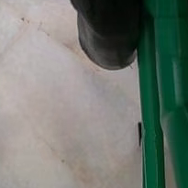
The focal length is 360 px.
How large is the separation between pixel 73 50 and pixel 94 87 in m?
0.071

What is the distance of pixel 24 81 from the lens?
61.9 cm

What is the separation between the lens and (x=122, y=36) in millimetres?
77

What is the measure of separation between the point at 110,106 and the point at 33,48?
0.160 meters

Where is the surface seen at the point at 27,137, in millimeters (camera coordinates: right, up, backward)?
(-109, -72, -621)

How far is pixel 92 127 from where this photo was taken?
611mm

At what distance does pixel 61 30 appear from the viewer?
24.04 inches

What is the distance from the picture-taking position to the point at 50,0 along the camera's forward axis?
0.610 meters

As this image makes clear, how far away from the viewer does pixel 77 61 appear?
0.610 m

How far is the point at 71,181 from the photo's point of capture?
616 millimetres

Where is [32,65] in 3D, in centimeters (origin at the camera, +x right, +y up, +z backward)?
(-10.1, 4.8, -61.7)

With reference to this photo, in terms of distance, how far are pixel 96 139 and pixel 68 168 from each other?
6.6 cm

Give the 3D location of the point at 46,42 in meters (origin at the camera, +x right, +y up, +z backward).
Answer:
(-0.078, 0.086, -0.613)

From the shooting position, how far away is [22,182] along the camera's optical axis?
0.624 meters

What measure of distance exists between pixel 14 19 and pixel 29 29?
0.031 meters

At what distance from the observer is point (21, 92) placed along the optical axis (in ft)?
2.034
